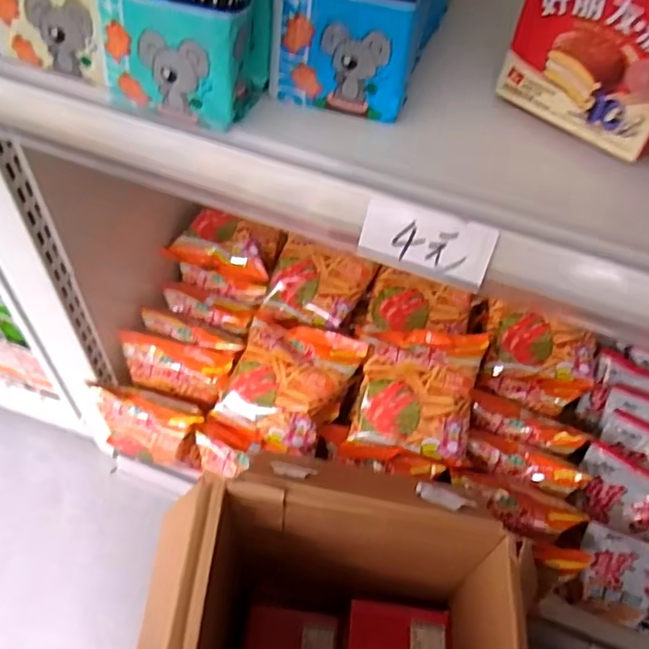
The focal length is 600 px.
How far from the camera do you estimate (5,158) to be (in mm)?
460

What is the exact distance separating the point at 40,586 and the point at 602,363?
2.510 ft

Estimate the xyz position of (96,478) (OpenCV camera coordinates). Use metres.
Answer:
(-0.319, 0.215, 0.834)

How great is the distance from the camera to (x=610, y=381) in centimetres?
72.7

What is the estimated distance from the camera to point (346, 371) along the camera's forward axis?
0.640 meters

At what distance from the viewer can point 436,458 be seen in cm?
62.7

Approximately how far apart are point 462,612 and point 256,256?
452 millimetres

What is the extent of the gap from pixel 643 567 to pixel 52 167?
0.732 meters

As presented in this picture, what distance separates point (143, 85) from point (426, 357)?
15.78 inches

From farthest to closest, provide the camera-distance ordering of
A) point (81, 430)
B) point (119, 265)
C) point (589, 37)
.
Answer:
point (81, 430) → point (119, 265) → point (589, 37)

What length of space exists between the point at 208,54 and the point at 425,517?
394 mm

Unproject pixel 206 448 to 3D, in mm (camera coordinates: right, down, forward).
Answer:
(-130, 136, 657)

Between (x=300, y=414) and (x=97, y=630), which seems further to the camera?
(x=97, y=630)

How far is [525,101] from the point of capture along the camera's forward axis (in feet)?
1.279

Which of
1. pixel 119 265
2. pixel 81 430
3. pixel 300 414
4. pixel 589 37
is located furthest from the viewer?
pixel 81 430

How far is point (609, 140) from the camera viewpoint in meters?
0.361

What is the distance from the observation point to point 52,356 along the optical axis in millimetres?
702

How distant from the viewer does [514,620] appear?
44.7cm

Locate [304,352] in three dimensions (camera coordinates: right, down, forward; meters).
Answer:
(-0.022, 0.031, 0.659)

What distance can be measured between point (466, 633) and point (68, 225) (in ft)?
1.883

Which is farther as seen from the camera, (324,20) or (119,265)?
(119,265)

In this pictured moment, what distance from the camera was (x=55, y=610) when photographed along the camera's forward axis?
75.3 cm

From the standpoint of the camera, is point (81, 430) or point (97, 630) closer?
point (97, 630)
